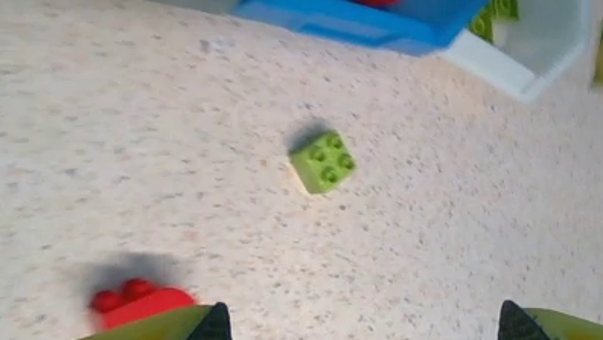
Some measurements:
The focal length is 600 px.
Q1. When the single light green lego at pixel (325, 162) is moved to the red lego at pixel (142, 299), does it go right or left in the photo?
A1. left

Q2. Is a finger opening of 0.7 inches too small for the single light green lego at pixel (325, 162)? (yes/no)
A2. Yes

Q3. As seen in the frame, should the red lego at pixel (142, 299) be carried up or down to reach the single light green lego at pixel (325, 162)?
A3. up

